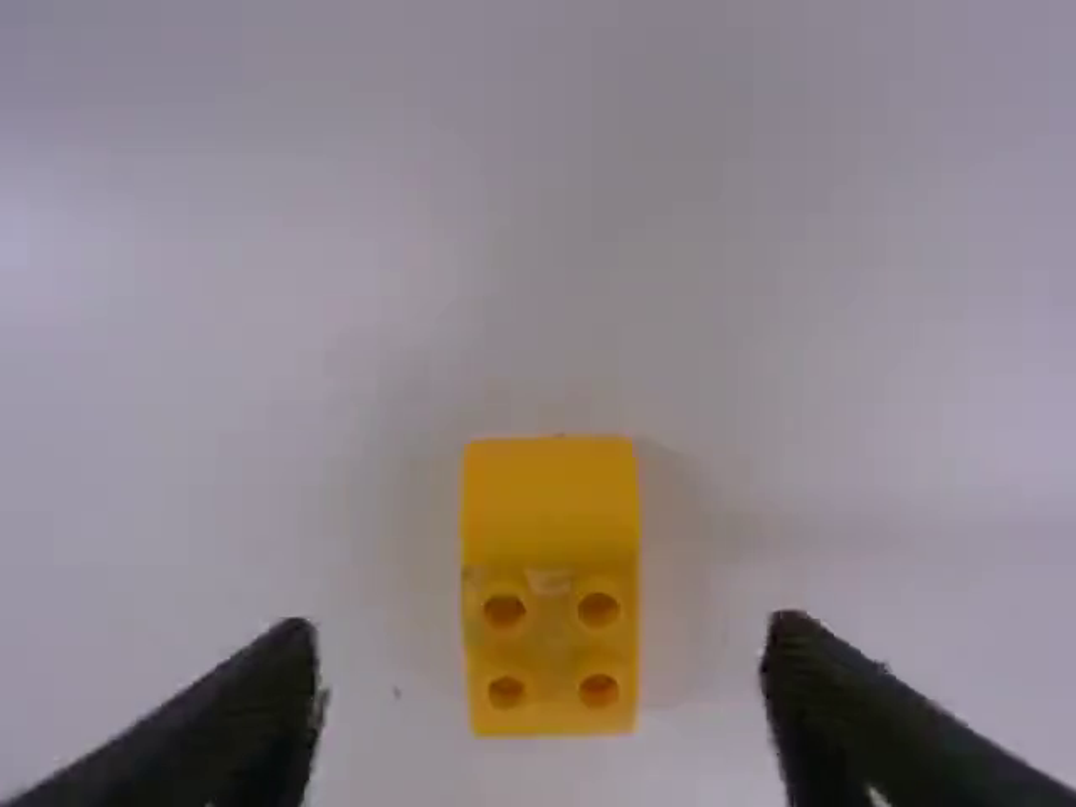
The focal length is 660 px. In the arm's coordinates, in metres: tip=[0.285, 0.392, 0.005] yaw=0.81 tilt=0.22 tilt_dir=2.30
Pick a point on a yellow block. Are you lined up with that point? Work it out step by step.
Yellow block: at (550, 505)
Spot straight below the gripper: (543, 608)
Error right in the picture ~ 0.003 m
Error up in the picture ~ 0.016 m
Picture right, in the arm's axes = (cos(yaw), sin(yaw)) = (cos(0.81), sin(0.81)) = (0.689, 0.724)
Picture up, in the arm's axes = (-sin(yaw), cos(yaw)) = (-0.724, 0.689)
Move = error right * picture right + error up * picture up = 0.003 * (0.689, 0.724) + 0.016 * (-0.724, 0.689) = (-0.010, 0.013) m
New position = tip + move = (0.285, 0.392) + (-0.010, 0.013) = (0.275, 0.405) m
Length of the move = sqrt((-0.010)**2 + 0.013**2) = 0.016 m
Lined up (within 0.02 m)? 0.016 < 0.02, so yes
